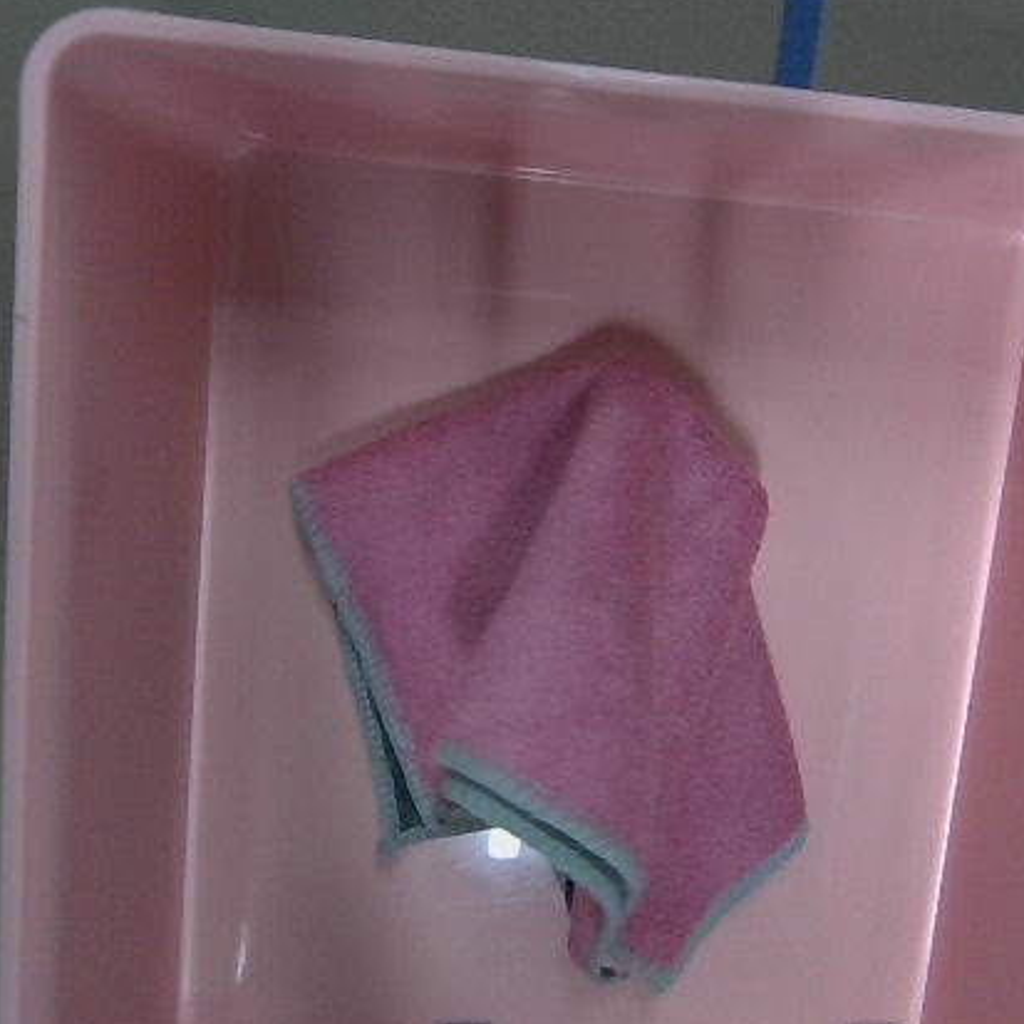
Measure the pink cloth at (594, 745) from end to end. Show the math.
Real size ~ 17.4 cm
Endpoints: (498, 383), (657, 982)
Size in the image = sqrt((657 - 498)**2 + (982 - 383)**2) = 620 px
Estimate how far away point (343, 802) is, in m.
0.33
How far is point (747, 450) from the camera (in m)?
0.32
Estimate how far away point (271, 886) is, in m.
0.33
